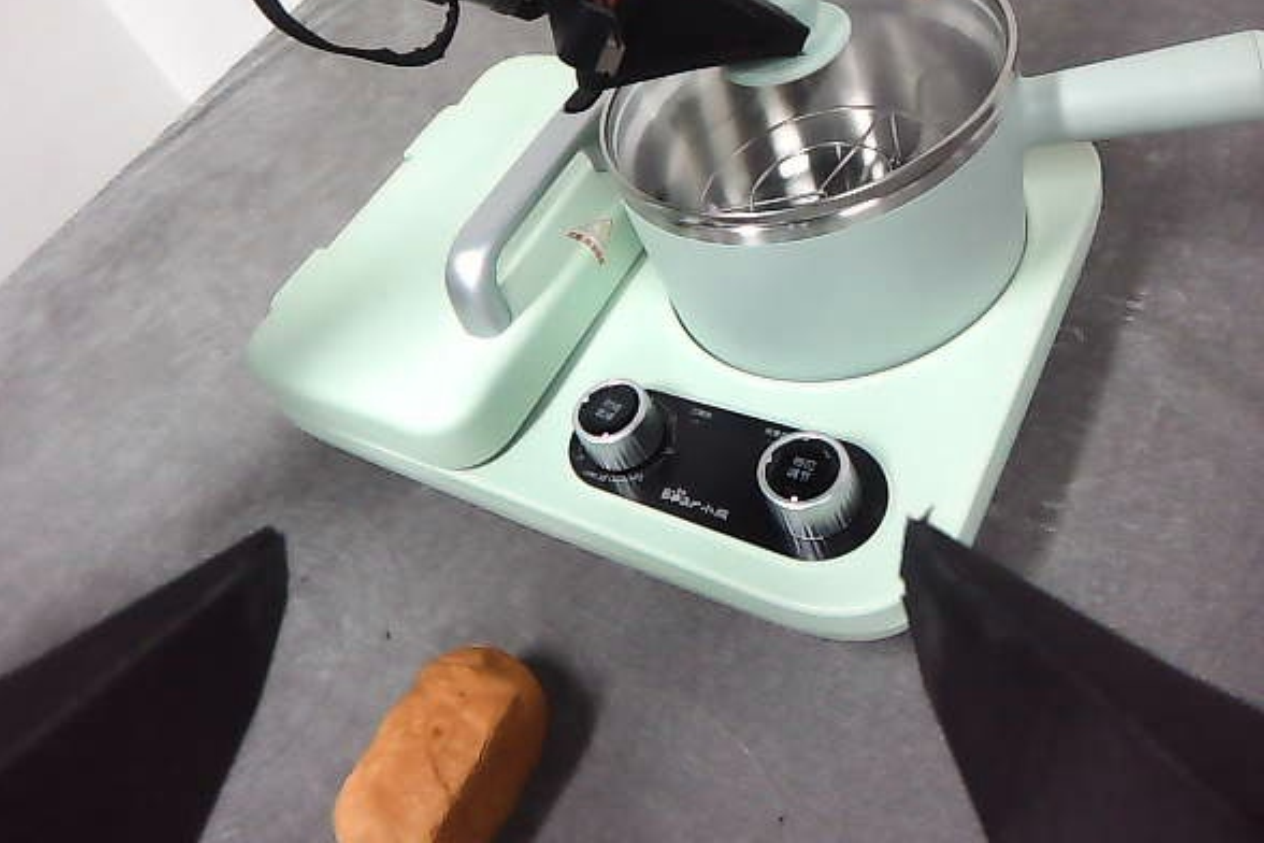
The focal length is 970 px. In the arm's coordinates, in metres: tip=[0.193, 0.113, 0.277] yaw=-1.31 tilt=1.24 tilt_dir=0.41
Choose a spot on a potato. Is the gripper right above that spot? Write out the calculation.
Potato: pixel (443, 749)
Going straight down, the gripper lands: below the picture
Offset right in the picture ≈ -0.144 m
Offset up in the picture ≈ 0.087 m
Picture right, in the arm's axes = (cos(yaw), sin(yaw)) = (cos(-1.31), sin(-1.31)) = (0.258, -0.966)
Picture up, in the arm's axes = (-sin(yaw), cos(yaw)) = (0.966, 0.258)
Move = offset right × picture right + offset up × picture up = -0.144 × (0.258, -0.966) + 0.087 × (0.966, 0.258) = (0.047, 0.162) m
Goal = tip + move = (0.193, 0.113) + (0.047, 0.162) = (0.240, 0.275) m
Length of the move = √(0.047² + 0.162²) = 0.169 m
Lined up (within 0.02 m)? 0.169 ≥ 0.02, so no
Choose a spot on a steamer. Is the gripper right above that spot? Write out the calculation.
Steamer: pixel (837, 274)
Going straight down, the gripper lands: below the picture
Offset right in the picture ≈ 0.036 m
Offset up in the picture ≈ 0.194 m
Picture right, in the arm's axes = (cos(yaw), sin(yaw)) = (cos(-1.31), sin(-1.31)) = (0.258, -0.966)
Picture up, in the arm's axes = (-sin(yaw), cos(yaw)) = (0.966, 0.258)
Move = offset right × picture right + offset up × picture up = 0.036 × (0.258, -0.966) + 0.194 × (0.966, 0.258) = (0.197, 0.015) m
Goal = tip + move = (0.193, 0.113) + (0.197, 0.015) = (0.390, 0.128) m
Length of the move = √(0.197² + 0.015²) = 0.198 m
Lined up (within 0.02 m)? 0.198 ≥ 0.02, so no
